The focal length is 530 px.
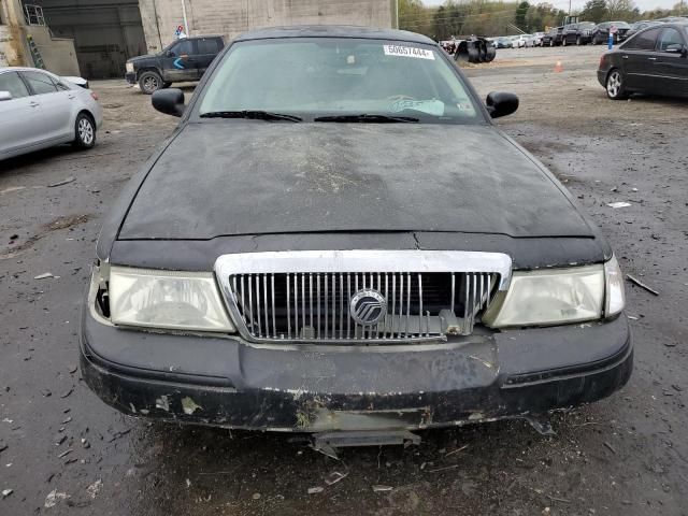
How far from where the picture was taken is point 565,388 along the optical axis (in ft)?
5.67

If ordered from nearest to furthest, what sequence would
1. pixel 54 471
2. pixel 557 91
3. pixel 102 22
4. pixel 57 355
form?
pixel 54 471 → pixel 57 355 → pixel 557 91 → pixel 102 22

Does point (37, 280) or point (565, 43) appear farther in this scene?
point (565, 43)

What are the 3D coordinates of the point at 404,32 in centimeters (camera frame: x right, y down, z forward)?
(44, -163, 385)

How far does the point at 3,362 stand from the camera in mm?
2855

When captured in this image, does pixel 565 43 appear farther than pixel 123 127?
Yes

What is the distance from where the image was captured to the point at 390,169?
2291mm

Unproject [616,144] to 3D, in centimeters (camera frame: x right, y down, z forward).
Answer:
(419, -175, 820)

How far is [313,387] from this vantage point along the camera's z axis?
1615 millimetres

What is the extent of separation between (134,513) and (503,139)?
244cm

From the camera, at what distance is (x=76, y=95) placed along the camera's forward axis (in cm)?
871

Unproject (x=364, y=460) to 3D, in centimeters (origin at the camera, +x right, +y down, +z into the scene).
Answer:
(8, 80, 209)

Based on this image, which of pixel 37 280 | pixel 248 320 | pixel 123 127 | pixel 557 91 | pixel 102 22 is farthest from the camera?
pixel 102 22

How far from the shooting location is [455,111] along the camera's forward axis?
319 centimetres

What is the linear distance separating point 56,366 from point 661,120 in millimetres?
10636

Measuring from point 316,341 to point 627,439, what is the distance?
56.9 inches

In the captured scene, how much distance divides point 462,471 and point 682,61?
11.2 m

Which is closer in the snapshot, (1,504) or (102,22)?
(1,504)

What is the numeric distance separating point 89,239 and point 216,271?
138 inches

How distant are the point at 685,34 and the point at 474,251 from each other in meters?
11.5

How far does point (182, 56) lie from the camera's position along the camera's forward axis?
1767 centimetres

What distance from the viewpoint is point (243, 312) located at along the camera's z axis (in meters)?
1.72

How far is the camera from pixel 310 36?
11.5 feet
